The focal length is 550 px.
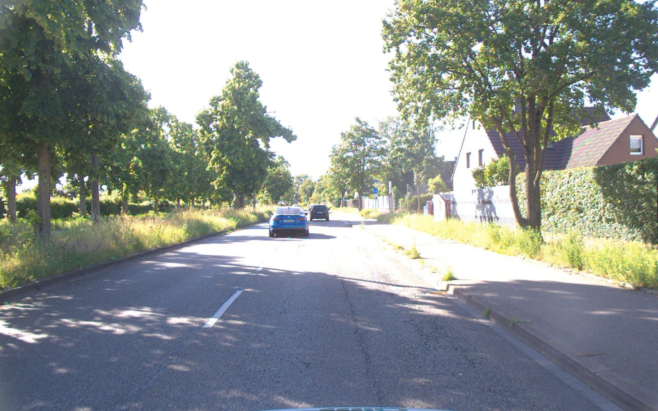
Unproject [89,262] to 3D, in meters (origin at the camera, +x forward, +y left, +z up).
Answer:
(12.95, 5.73, -1.34)

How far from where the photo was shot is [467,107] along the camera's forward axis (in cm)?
1936

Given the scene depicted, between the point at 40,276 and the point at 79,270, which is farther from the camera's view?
the point at 79,270

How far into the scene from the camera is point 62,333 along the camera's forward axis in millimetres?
6740

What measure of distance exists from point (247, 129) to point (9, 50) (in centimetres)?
4595

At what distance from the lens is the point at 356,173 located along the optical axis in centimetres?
7089

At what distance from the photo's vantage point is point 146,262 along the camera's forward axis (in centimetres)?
1520

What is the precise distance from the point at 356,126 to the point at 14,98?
193ft

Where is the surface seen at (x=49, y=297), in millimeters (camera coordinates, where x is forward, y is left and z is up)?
(9438, 4861, -1556)

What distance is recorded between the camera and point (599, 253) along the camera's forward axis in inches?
392

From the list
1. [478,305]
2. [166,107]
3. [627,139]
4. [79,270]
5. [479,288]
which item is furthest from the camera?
[166,107]

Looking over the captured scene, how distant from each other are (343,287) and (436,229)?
44.2 ft

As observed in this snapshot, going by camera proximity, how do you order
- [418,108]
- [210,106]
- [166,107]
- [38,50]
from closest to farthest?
[38,50] → [418,108] → [210,106] → [166,107]

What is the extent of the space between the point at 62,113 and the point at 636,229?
1525cm

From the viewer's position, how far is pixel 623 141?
1290 inches

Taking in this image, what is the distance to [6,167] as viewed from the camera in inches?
608

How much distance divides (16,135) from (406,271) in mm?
10037

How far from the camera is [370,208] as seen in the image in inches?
2380

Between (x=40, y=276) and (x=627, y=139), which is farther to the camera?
(x=627, y=139)

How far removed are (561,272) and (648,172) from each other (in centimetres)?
599

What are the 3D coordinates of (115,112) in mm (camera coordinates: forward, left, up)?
(13156, 5204, 2038)

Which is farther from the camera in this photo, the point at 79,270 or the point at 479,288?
the point at 79,270

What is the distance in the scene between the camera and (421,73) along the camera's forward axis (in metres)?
15.3
